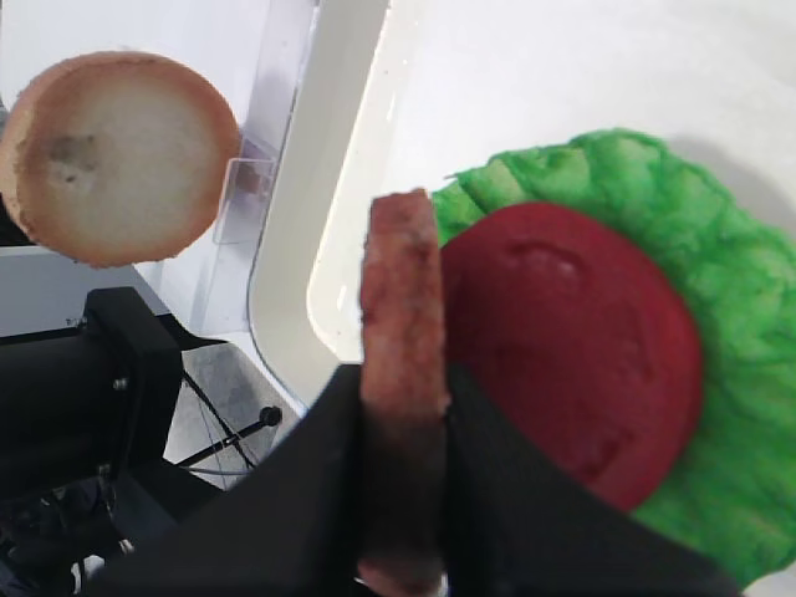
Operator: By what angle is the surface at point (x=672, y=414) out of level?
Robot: 36°
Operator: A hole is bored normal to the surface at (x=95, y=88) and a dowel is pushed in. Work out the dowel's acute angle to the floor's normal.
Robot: 88°
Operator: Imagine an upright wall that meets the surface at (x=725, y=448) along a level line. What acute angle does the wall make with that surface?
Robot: 88°
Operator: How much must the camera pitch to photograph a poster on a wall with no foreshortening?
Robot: 44°
